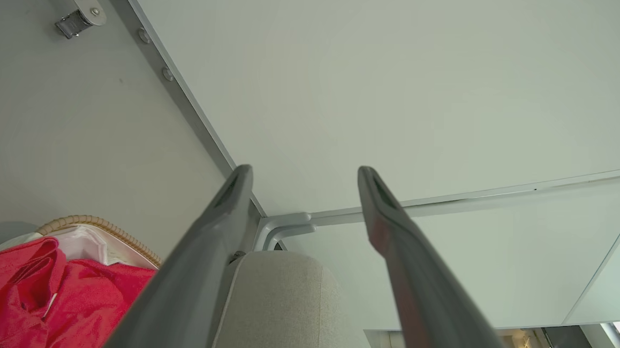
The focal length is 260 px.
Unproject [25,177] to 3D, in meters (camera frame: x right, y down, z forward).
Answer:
(-0.439, 0.007, 0.366)

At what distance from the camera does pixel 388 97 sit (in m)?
0.614

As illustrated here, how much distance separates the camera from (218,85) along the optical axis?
0.629 m

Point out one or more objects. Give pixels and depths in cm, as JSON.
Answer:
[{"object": "seat", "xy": [281, 301], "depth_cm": 58.0}, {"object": "clothing", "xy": [19, 291], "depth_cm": 25.0}]

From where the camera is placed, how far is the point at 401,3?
48.1 centimetres

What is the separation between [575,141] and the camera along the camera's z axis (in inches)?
25.00

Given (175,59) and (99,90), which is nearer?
(99,90)

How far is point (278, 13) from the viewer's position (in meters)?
0.510

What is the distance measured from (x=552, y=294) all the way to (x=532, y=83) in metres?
1.024

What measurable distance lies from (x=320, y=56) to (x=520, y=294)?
127.4cm

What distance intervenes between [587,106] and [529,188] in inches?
10.57

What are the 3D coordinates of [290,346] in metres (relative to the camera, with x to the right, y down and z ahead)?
(-0.037, 0.334, 0.514)

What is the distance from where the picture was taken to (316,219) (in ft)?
3.094

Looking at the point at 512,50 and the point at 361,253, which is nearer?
the point at 512,50

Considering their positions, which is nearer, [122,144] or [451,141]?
[122,144]

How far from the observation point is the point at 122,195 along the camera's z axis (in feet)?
1.695

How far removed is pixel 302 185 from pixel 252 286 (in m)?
0.332

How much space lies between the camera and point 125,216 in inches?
20.30
